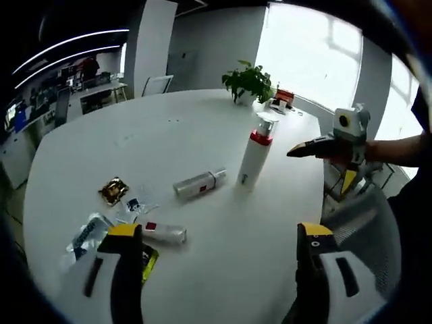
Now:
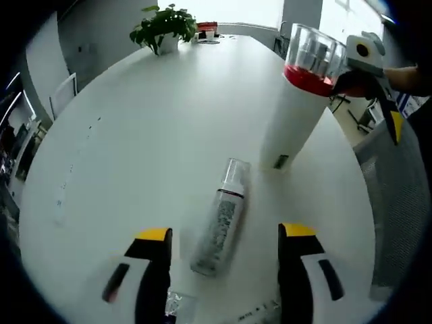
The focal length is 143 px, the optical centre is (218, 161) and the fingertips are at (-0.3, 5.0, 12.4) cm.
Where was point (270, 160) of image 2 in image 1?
[240, 176]
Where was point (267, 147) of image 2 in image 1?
[241, 169]
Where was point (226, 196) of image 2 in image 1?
[210, 176]
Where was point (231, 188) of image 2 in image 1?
[214, 174]
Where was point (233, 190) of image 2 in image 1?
[214, 175]
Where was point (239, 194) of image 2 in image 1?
[215, 178]
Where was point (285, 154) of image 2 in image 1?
[245, 174]
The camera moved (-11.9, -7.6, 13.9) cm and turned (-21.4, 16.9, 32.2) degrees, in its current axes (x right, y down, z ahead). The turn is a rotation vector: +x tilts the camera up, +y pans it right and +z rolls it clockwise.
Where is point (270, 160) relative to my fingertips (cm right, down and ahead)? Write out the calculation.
Same point in image 1: (240, 176)
Lens distortion: small
With the camera's turn undone = (240, 176) rotated by (21.4, -16.9, -32.2) degrees = (189, 121)
Parallax in x = 189 - 270 = -81 px
Pixels from centre = 189 - 218 = -29 px
Depth = (focal length × move right - pixels from centre × move ahead) / parallax = (143 × (-11.9) - (-29) × 13.9) / (-81) = (-1701.7 - (-403.1)) / (-81) = -1298.6 / (-81) = 16.0 cm
Right of the camera ≈ 6.1 cm
Down from the camera ≈ -0.1 cm
From the fingertips = (right, down, depth) - fingertips = (6.1, -0.1, 16.0) - (-0.3, 5.0, 12.4) = (6.4, -5.1, 3.6) cm
Would the fingertips close on that exact spot? no
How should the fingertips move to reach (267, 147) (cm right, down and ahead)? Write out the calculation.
Same point in image 1: (241, 169)
Lens distortion: small
With the camera's turn undone = (241, 169) rotated by (21.4, -16.9, -32.2) degrees = (186, 114)
Parallax in x = 186 - 267 = -81 px
Pixels from centre = 186 - 218 = -32 px
Depth = (focal length × move right - pixels from centre × move ahead) / parallax = (143 × (-11.9) - (-32) × 13.9) / (-81) = (-1701.7 - (-444.8)) / (-81) = -1256.9 / (-81) = 15.5 cm
Right of the camera ≈ 5.6 cm
Down from the camera ≈ -1.6 cm
From the fingertips = (right, down, depth) - fingertips = (5.6, -1.6, 15.5) - (-0.3, 5.0, 12.4) = (5.9, -6.6, 3.1) cm
Would the fingertips close on that exact spot? no
